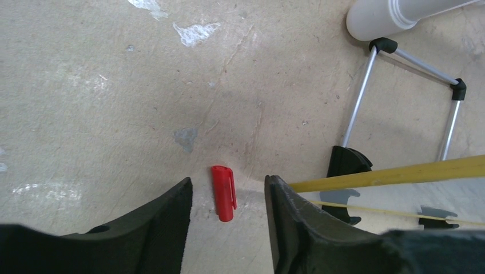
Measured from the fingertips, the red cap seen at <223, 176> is 1 inch away.
